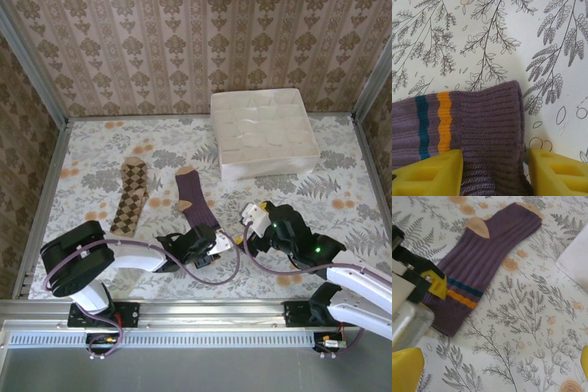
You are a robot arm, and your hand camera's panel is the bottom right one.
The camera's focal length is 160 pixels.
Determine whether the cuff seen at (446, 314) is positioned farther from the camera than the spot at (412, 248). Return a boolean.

false

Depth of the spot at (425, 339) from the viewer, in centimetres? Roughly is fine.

21 centimetres

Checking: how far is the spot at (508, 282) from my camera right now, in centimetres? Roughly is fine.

27 centimetres

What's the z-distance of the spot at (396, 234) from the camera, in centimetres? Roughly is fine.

14 centimetres

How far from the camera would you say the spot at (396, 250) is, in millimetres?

151 millimetres

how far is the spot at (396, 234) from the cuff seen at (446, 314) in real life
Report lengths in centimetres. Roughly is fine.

11 centimetres

